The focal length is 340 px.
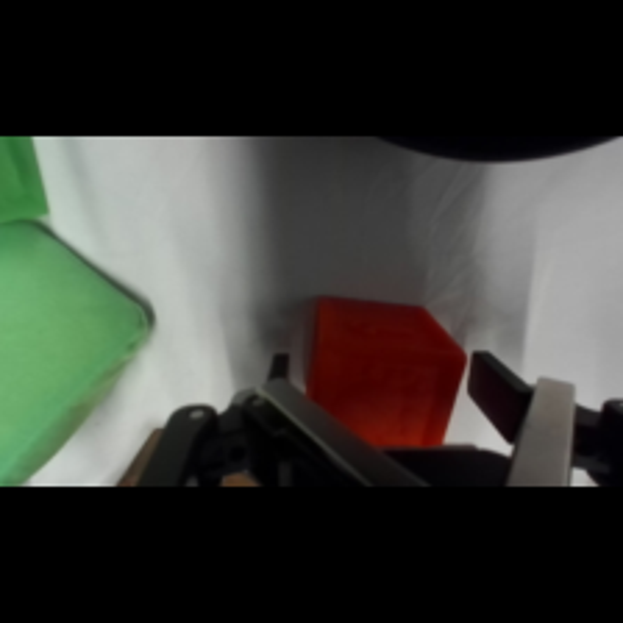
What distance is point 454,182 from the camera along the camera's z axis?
0.153m

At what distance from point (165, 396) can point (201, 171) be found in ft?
0.393

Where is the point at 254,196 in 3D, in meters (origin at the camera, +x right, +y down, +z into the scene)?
(-0.027, -0.055, 0.153)

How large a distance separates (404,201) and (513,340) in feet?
0.311

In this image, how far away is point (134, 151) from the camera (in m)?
0.147

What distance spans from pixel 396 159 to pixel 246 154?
0.218ft

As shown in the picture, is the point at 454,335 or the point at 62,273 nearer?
the point at 62,273

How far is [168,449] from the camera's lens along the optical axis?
86mm

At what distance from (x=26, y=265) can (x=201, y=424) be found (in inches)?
4.57

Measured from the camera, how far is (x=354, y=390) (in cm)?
13.4

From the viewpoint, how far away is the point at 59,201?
153 mm

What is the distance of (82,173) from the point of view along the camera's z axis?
0.150 m

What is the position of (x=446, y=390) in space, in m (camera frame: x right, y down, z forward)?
(0.054, 0.030, 0.135)

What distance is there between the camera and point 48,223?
0.513 ft

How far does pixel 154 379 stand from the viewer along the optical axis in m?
0.183

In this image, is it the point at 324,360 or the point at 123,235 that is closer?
the point at 324,360

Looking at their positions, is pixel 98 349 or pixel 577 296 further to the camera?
pixel 577 296

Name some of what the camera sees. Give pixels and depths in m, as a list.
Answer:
- red cube (379,368): 0.132 m
